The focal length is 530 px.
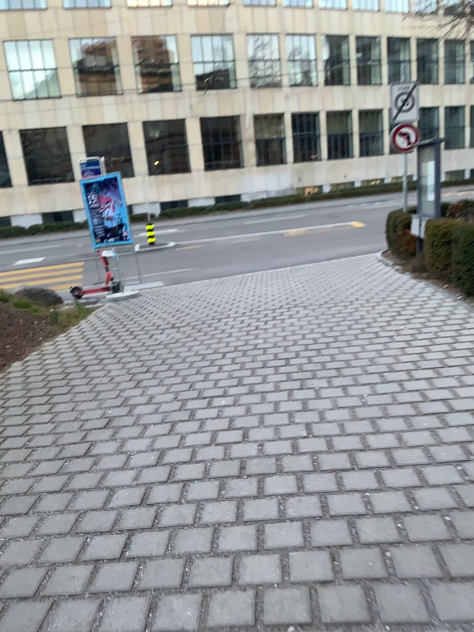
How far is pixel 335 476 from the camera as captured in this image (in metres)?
2.69

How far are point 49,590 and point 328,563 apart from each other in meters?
1.12

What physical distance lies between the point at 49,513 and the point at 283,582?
4.29 ft

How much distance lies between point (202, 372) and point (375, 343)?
160 centimetres

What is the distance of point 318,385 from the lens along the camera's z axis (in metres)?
4.01

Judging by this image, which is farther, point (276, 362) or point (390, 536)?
point (276, 362)

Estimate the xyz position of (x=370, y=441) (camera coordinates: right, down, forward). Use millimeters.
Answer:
(770, 761, 3012)

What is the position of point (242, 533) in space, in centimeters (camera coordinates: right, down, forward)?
(3, 99, 232)

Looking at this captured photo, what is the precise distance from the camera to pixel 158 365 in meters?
4.93

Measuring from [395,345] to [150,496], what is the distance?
2.77 meters

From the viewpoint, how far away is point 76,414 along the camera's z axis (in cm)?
399

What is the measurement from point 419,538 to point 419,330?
306 cm

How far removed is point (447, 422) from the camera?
3.12 m

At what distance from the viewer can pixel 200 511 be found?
2.52 m

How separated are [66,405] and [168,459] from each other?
1.49m

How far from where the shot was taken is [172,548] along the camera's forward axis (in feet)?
7.46

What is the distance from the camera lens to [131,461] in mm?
3117

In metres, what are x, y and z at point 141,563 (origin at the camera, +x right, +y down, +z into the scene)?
(-0.40, 1.07, 2.20)

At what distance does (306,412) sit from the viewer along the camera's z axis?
11.7 feet
